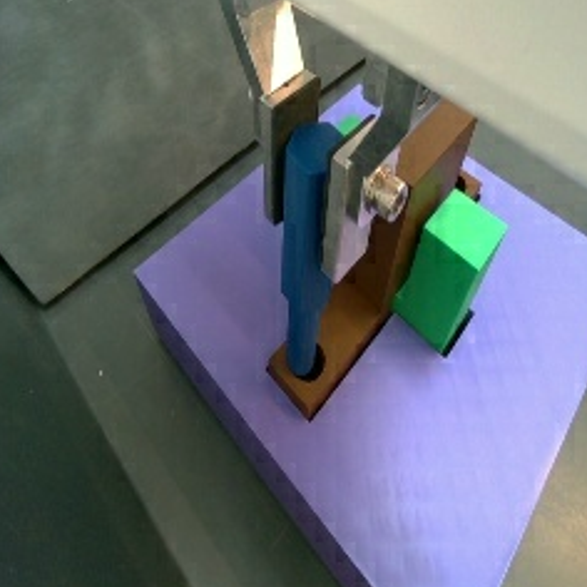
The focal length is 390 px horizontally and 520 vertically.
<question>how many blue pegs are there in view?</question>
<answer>there is one blue peg.</answer>
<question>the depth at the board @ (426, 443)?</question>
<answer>From the lens, the board @ (426, 443) is about 7.7in away.</answer>
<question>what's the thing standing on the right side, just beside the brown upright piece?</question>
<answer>a green rectangular block</answer>
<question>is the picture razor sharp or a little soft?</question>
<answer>it's a little soft, with fine details slightly blurred.</answer>
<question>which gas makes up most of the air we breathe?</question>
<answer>nitrogen</answer>
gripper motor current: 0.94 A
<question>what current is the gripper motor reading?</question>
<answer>the gripper motor current reads 0.94 A.</answer>
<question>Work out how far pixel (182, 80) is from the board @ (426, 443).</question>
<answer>Measured in 3D, the distance from pixel (182, 80) to the board @ (426, 443) is 11.8in.</answer>
